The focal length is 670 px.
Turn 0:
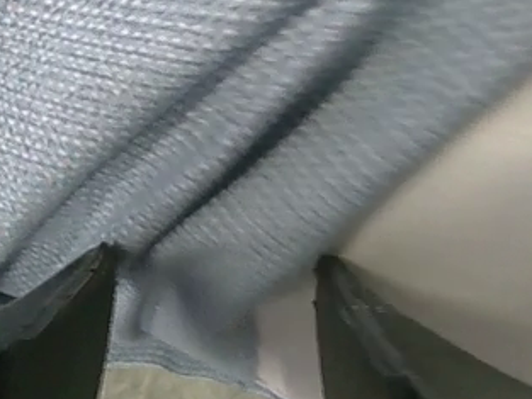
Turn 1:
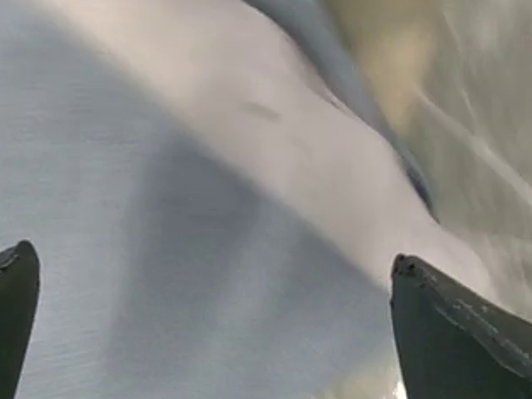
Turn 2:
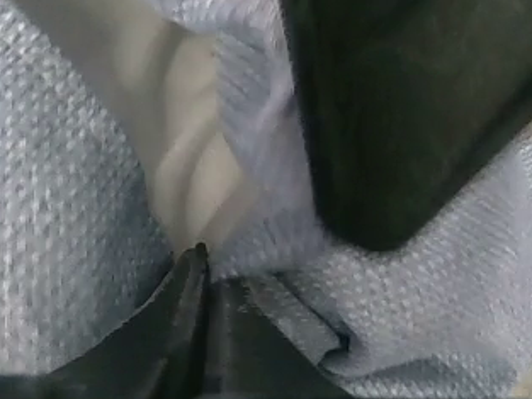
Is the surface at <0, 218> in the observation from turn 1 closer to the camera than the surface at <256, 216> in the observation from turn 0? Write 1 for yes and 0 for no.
0
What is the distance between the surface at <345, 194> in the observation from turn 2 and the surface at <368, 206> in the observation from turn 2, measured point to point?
0.4 centimetres
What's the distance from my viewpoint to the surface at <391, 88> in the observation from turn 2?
8.4 centimetres
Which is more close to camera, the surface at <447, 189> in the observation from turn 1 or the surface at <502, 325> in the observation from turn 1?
The surface at <502, 325> in the observation from turn 1
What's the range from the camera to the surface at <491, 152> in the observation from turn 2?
8.8 centimetres
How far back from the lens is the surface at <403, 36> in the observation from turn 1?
34.2 centimetres
